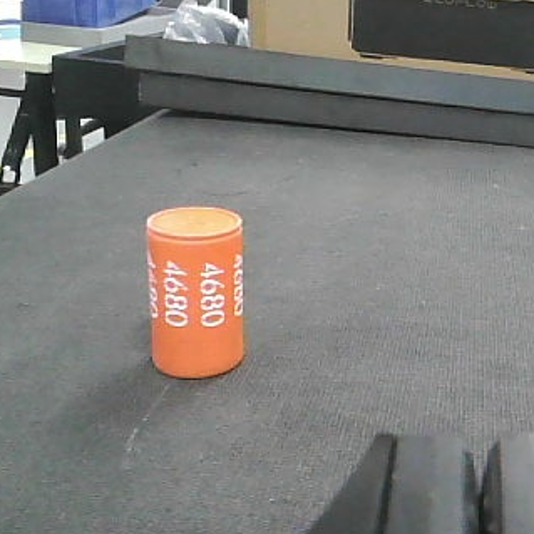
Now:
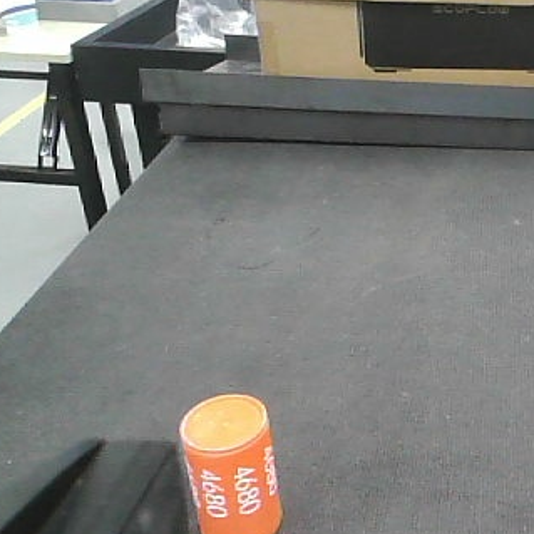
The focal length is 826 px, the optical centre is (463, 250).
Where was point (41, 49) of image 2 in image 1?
[20, 59]
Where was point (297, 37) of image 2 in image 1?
[287, 16]
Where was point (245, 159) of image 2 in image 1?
[222, 130]
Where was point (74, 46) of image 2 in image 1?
[55, 57]
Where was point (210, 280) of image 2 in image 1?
[179, 200]
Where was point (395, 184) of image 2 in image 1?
[375, 155]
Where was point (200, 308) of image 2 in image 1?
hidden
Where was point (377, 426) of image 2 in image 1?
[349, 303]
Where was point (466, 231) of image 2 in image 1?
[445, 189]
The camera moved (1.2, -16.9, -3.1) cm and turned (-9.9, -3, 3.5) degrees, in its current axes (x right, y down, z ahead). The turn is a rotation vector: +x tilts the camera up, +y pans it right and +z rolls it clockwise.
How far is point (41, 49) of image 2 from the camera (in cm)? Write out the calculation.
Match in image 1: (20, 59)
Lens distortion: too large to triangulate
Estimated depth ≈ 128.8 cm
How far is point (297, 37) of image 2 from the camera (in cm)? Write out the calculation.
Match in image 1: (287, 16)
Lens distortion: small
Corrected for the turn = (287, 16) rotated by (9.9, 3, -3.5) degrees = (303, -133)
Shift in y = -133 - 37 = -170 px
Pixels from centre = -133 - 250 = -383 px
Depth = (focal length × move down - pixels from centre × move ahead) / shift = (826 × (-16.9) - (-383) × (-3.1)) / (-170) = (-13959.4 - 1187.3) / (-170) = -15146.7 / (-170) = 89.1 cm
